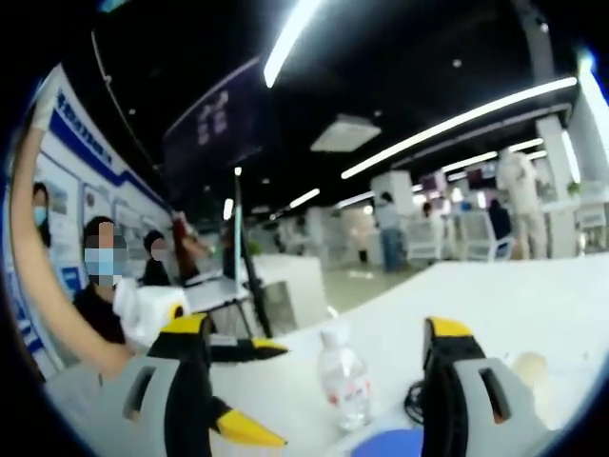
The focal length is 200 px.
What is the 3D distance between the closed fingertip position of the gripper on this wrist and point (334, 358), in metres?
0.102

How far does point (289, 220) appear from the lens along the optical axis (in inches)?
209.77

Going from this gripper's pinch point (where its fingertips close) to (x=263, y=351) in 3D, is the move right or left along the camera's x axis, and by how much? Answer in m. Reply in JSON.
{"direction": "left", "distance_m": 0.075}

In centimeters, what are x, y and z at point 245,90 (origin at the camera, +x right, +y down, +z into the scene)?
(-21.5, -43.2, 48.7)

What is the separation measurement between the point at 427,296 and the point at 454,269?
283 millimetres

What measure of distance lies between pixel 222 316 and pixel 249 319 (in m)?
0.239

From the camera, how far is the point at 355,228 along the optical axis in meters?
5.163

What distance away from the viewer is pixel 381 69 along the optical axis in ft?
6.197

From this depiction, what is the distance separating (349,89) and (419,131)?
2082 millimetres

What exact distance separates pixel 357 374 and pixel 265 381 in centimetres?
25.1

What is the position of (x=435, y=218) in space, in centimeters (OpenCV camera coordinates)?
(165.4, -17.2, 242.7)

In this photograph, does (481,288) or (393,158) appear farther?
(393,158)

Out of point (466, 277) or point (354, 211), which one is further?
point (354, 211)

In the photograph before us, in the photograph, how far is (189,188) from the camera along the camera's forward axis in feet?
2.142

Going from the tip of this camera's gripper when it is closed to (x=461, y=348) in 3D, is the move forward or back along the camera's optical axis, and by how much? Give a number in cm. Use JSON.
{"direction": "back", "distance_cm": 7.4}

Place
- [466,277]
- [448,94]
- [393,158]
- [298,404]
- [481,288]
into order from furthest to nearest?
[393,158]
[448,94]
[466,277]
[481,288]
[298,404]

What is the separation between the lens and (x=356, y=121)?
2.748 meters

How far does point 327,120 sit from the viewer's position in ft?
9.221

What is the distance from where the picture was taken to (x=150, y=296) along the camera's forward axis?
0.134 meters

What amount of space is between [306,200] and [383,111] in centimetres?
316.5

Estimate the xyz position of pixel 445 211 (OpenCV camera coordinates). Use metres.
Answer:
(2.111, -0.309, 2.765)

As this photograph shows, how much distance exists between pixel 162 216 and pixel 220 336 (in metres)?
4.771

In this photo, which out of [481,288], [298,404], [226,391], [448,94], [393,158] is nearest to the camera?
[298,404]

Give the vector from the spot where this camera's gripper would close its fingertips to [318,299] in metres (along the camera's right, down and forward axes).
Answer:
(0.025, 0.665, 1.922)

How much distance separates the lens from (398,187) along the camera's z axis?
192.55 inches

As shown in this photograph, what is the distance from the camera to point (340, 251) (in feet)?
17.074

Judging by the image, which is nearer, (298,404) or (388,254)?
(298,404)
